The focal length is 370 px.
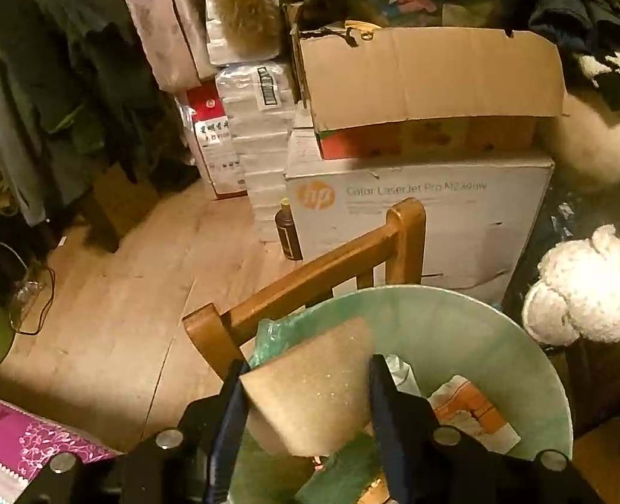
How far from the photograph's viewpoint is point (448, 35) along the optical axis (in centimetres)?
40.3

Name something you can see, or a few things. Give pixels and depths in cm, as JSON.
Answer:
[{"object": "tan sponge", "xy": [312, 394], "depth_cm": 9.8}, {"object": "white printer box", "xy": [469, 227], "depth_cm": 66.3}, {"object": "green-lined trash bin", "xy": [515, 359], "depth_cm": 25.0}, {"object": "wooden chair", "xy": [354, 258], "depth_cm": 34.5}]

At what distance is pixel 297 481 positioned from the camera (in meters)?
0.270

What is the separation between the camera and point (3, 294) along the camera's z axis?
101.8 cm

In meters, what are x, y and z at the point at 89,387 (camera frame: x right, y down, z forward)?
(-0.637, 0.375, 0.856)

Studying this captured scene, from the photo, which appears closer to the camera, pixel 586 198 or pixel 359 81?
pixel 359 81

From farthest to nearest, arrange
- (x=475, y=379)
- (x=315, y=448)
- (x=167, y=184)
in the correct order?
(x=167, y=184), (x=475, y=379), (x=315, y=448)

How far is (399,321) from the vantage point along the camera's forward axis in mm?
309

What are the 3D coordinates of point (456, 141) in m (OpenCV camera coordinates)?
(0.251, -0.193, 0.572)

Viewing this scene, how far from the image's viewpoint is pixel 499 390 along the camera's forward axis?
0.268m

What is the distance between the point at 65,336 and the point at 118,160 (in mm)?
620

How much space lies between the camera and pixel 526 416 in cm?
23.5

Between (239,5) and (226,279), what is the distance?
0.752m

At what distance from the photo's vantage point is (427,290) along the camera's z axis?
0.283 meters

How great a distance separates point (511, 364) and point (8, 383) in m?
1.399

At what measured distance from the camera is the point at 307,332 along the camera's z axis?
28.5 centimetres

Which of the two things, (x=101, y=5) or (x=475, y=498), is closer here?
(x=475, y=498)

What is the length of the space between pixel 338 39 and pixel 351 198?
284mm
